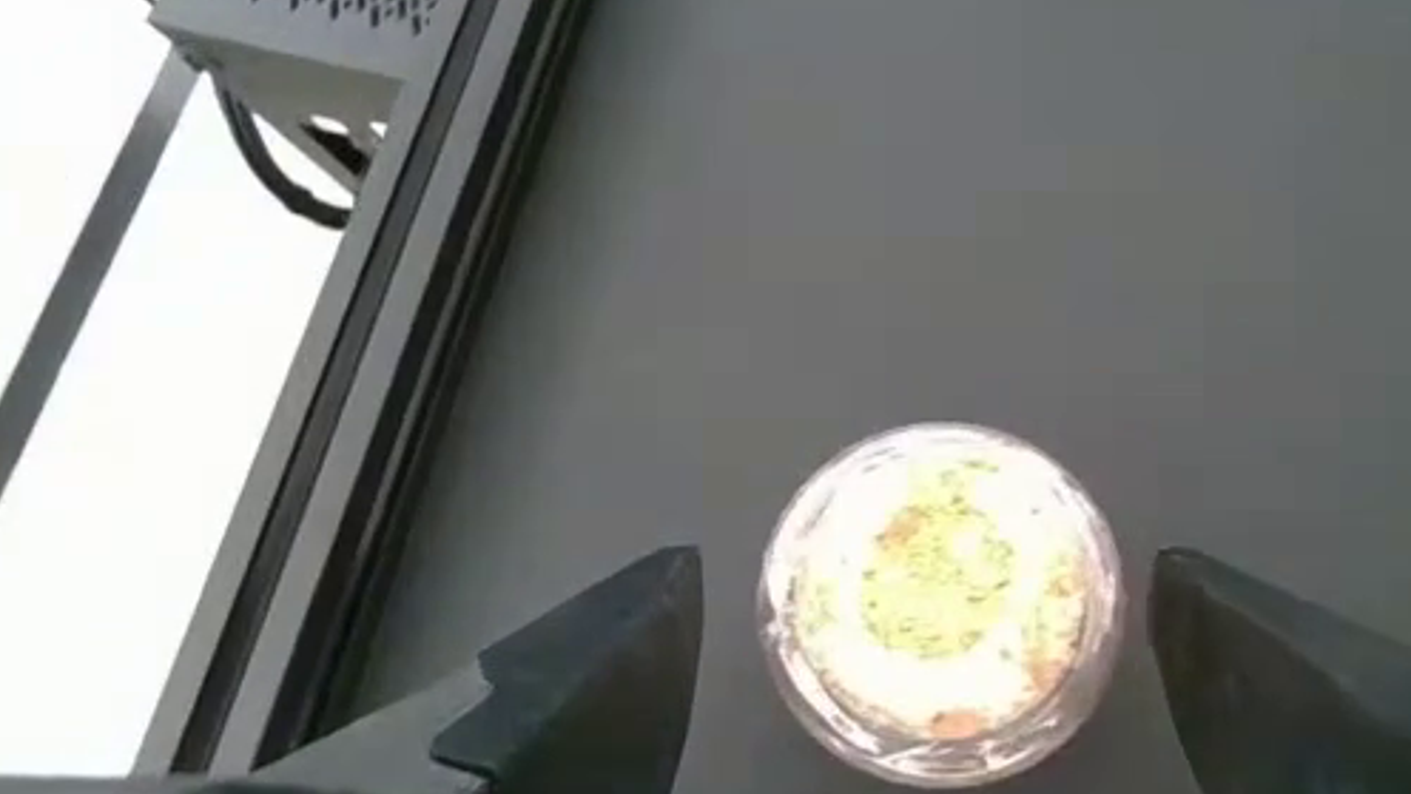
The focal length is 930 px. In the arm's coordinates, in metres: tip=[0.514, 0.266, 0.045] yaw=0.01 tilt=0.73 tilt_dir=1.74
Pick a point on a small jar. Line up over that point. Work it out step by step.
Small jar: at (943, 576)
Going straight down, the gripper lands at: (932, 600)
Error right in the picture: about 0.002 m
Error up in the picture: about -0.001 m
Picture right, in the arm's axes = (cos(yaw), sin(yaw)) = (cos(0.01), sin(0.01)) = (1.000, 0.010)
Picture up, in the arm's axes = (-sin(yaw), cos(yaw)) = (-0.010, 1.000)
Move = error right * picture right + error up * picture up = 0.002 * (1.000, 0.010) + (-0.001) * (-0.010, 1.000) = (0.002, -0.001) m
Target = tip + move = (0.514, 0.266) + (0.002, -0.001) = (0.516, 0.265) m
Distance to move = sqrt(0.002^2 + (-0.001)^2) = 0.002 m
Lined up to begin with (within 0.02 m)? 0.002 < 0.02, so yes
